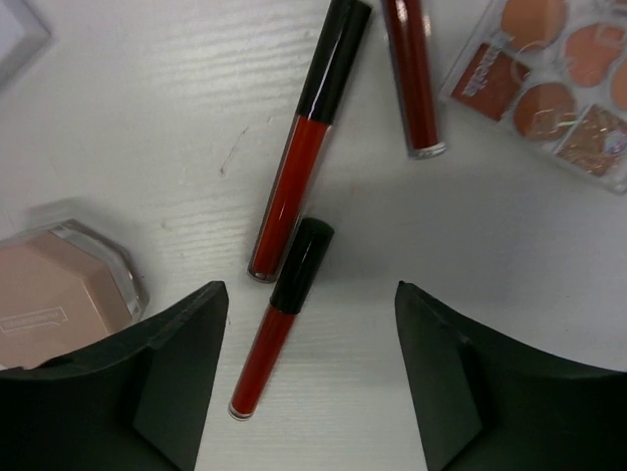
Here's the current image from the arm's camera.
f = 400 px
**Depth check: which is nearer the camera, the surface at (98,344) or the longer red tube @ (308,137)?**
surface at (98,344)

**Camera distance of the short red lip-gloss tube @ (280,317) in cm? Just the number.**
16.2

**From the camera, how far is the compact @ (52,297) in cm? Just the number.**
14.7

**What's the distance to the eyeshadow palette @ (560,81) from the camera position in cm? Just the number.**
12.5

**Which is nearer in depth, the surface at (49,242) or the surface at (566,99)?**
surface at (566,99)

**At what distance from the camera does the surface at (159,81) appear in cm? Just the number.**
14.3

